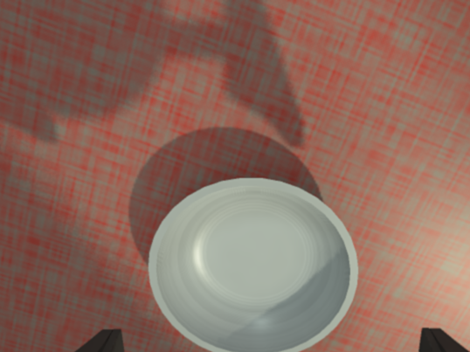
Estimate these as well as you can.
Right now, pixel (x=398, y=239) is 9 centimetres from the gripper tips.
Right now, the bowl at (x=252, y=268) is 7 centimetres from the gripper tips.
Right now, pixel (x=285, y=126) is 8 centimetres from the gripper tips.
